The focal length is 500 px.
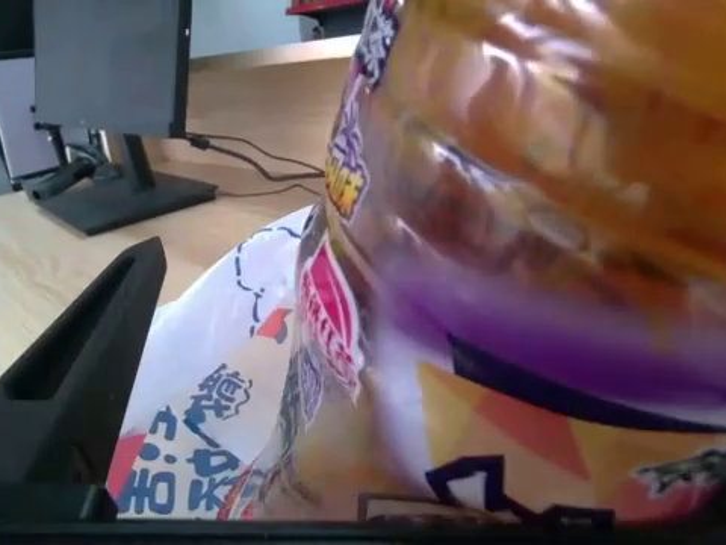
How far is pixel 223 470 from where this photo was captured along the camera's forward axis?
193 mm

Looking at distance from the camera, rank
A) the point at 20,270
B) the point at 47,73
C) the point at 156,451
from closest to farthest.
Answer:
the point at 156,451
the point at 20,270
the point at 47,73

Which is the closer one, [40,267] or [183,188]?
[40,267]

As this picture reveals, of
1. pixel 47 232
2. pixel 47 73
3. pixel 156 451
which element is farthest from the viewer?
pixel 47 73

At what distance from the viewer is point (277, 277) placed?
20.9 centimetres

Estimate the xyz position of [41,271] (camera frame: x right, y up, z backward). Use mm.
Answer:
(-304, 1, -446)

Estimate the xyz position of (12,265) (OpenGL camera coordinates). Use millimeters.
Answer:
(-347, 7, -465)

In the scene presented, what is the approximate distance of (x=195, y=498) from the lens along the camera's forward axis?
18.2cm

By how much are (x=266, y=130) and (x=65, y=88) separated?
266 mm

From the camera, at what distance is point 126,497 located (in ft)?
0.565

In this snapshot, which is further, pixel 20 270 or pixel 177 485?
pixel 20 270

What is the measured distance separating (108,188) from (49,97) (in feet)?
0.512

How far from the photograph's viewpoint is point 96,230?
1.724ft

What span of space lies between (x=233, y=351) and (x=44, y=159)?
1.097 meters

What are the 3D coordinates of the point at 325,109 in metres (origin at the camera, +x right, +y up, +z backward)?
(-0.045, 0.196, -0.596)

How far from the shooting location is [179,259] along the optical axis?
0.448 metres

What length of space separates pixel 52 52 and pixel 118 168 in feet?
0.584

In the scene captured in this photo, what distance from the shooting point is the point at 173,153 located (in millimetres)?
840

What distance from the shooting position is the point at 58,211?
1.962 ft

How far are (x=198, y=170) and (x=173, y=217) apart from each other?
0.742 feet

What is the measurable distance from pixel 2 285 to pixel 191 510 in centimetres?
36.5

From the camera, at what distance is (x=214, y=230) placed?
51.3 cm
